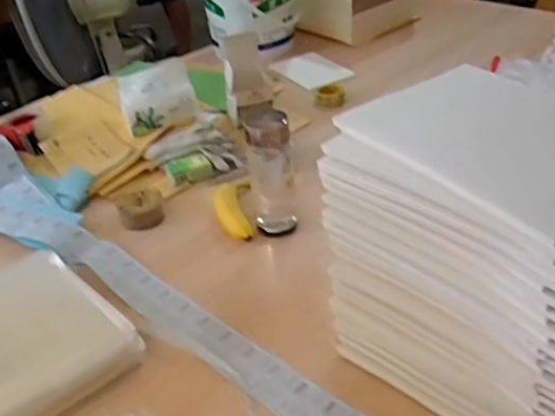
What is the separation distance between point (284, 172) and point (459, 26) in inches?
38.53

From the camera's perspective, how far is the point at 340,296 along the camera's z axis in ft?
2.176

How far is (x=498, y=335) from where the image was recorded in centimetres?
51.0

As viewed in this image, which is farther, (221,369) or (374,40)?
(374,40)

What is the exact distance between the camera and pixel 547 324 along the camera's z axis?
45.3 cm

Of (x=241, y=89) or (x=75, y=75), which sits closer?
(x=241, y=89)

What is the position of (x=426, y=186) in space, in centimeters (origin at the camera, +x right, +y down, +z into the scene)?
(12.3, -1.8, 49.5)

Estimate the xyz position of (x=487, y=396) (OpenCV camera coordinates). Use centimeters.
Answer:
(20.1, 18.0, 57.5)

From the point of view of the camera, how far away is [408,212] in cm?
52.2

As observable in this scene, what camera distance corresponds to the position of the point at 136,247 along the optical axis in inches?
36.62

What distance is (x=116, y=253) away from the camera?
2.888 feet

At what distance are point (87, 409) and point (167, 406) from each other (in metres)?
0.090

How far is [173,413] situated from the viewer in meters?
0.665

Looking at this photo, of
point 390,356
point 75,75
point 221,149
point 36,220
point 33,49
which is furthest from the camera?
point 75,75

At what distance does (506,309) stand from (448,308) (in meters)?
0.069

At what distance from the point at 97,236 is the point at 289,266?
30.4 cm

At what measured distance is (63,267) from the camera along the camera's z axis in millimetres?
820

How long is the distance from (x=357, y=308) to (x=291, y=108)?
26.63 inches

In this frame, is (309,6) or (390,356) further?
(309,6)

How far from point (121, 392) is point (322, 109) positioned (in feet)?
2.469

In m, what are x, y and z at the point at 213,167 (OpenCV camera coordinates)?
(-0.114, -0.072, 1.066)

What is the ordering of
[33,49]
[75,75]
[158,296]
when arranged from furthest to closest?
[75,75] > [33,49] > [158,296]

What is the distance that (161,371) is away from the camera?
707 millimetres
